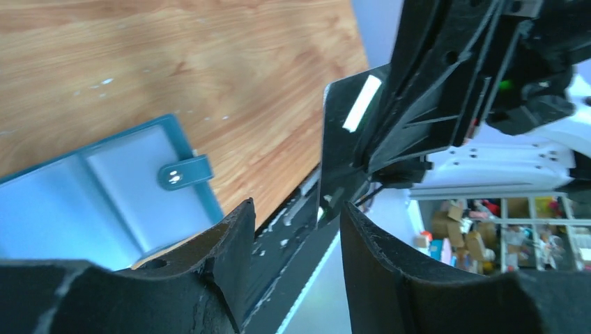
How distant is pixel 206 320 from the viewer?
0.06 meters

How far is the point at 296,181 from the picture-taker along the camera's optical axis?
0.45 metres

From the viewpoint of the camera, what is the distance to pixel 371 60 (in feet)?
2.44

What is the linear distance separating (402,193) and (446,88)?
26.16 inches

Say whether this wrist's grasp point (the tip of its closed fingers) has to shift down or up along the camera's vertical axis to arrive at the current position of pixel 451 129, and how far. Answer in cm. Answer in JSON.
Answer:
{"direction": "up", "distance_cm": 4.5}

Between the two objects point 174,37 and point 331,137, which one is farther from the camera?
point 174,37

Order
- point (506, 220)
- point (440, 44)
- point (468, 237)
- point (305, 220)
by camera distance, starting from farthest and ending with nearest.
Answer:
point (506, 220) → point (468, 237) → point (305, 220) → point (440, 44)

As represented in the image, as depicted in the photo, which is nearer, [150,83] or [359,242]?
[359,242]

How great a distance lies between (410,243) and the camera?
85.1 cm

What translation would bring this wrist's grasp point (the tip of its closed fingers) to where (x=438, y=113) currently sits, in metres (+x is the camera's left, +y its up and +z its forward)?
(-0.093, 0.055, 0.050)

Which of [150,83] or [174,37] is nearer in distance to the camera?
[150,83]

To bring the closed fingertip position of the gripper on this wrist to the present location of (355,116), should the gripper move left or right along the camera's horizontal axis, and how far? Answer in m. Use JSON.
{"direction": "right", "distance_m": 0.030}

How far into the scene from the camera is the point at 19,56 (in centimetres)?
20.7

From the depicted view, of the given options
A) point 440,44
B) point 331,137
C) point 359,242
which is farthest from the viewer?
point 440,44

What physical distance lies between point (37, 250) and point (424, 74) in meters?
0.27

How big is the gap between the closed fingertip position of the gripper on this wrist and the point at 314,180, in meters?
0.34

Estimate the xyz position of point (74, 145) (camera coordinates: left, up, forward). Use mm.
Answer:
(173, 19, 228)

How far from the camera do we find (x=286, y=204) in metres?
0.43

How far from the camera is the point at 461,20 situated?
0.17m

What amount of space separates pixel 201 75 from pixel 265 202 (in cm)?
17.2

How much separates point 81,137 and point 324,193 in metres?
0.20

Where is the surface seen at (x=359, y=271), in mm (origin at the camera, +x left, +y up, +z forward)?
(-18, -31, 92)

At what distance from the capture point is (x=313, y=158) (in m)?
0.49

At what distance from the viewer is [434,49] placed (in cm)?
17.8

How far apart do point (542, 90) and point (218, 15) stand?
0.34 metres

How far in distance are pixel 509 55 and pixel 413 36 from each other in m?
0.06

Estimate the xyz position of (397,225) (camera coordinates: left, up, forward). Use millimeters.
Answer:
(-247, -142, 772)
